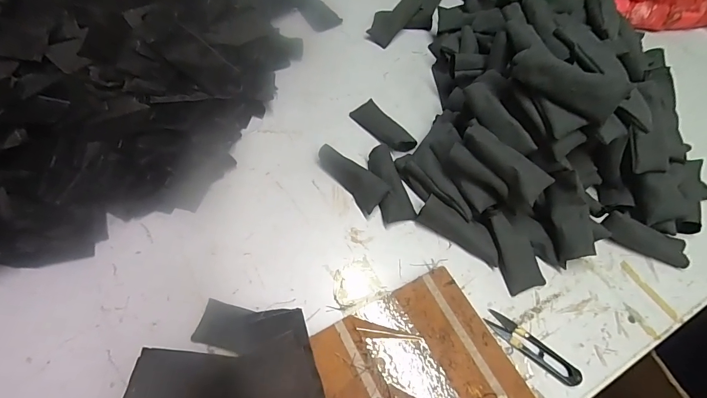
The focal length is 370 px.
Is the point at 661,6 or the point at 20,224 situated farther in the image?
the point at 661,6

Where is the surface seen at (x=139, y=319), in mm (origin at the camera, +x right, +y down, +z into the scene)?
(-225, 126, 387)

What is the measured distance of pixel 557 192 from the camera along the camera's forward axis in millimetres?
415

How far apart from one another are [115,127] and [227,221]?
0.181 meters

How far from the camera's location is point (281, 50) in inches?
23.63

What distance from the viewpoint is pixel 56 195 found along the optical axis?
0.425 m

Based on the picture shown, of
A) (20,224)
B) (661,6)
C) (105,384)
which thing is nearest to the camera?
(105,384)

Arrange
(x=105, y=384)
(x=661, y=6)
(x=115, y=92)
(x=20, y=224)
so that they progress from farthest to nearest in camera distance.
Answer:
(x=661, y=6), (x=115, y=92), (x=20, y=224), (x=105, y=384)

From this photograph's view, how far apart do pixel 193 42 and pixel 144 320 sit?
1.191 ft

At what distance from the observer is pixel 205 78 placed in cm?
49.8

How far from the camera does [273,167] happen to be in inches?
19.46

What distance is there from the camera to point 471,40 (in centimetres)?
55.5

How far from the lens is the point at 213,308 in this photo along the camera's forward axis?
1.278 ft

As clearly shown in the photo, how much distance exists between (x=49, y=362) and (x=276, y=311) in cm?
22.5

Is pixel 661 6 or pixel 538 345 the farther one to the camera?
pixel 661 6

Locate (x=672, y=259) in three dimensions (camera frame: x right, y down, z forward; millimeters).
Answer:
(378, 72, 436)

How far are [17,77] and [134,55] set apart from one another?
13.9 cm

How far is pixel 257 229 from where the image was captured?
446 mm

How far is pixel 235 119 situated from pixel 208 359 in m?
0.298

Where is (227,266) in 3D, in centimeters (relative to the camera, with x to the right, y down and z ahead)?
(-14.4, 7.7, 41.9)

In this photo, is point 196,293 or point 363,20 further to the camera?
point 363,20

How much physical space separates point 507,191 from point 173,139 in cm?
40.8

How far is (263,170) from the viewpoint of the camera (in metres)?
0.489
